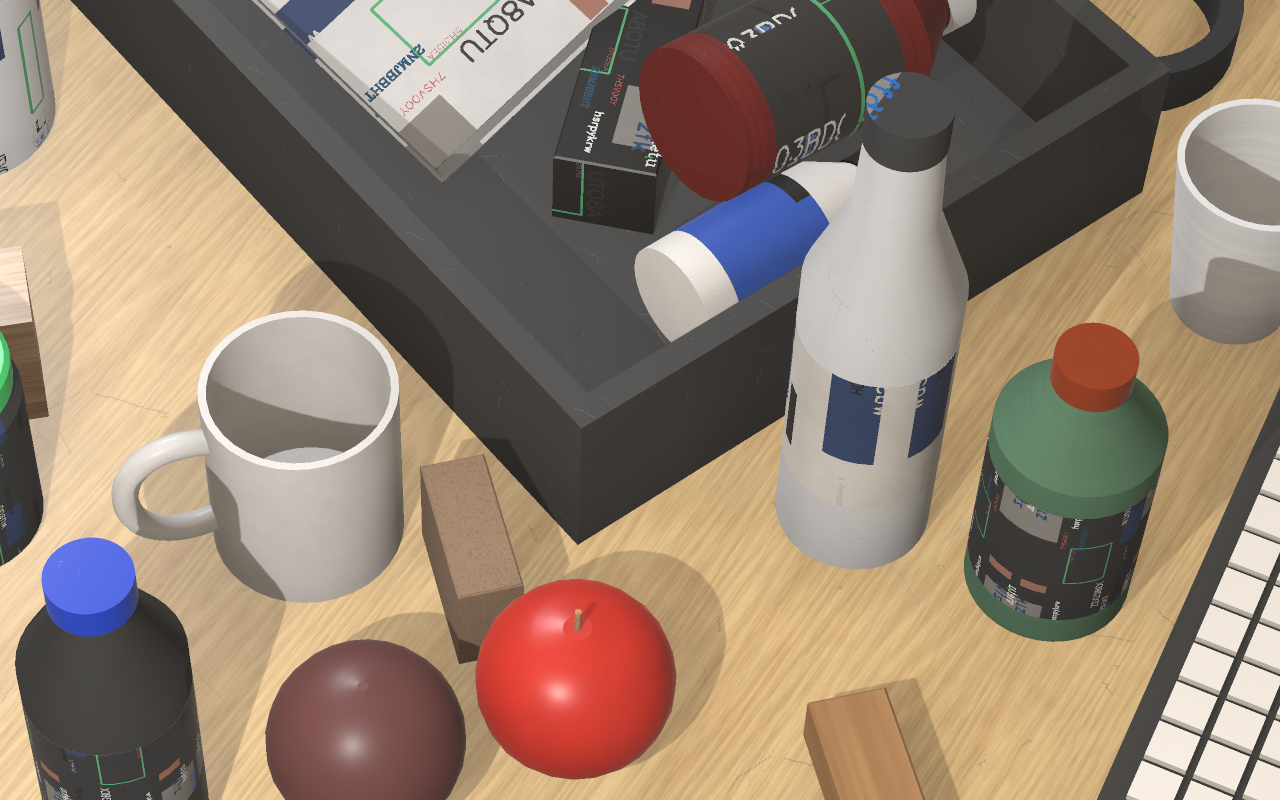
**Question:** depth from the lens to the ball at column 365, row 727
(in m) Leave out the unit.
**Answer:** 1.15

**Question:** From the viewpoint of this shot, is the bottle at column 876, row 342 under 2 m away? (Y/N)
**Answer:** Y.

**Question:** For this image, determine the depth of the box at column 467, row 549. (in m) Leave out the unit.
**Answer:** 1.23

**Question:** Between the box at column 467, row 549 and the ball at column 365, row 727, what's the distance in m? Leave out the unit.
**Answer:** 0.10

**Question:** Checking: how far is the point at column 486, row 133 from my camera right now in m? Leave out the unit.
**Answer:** 1.39

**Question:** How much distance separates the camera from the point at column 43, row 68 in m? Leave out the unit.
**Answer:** 1.37

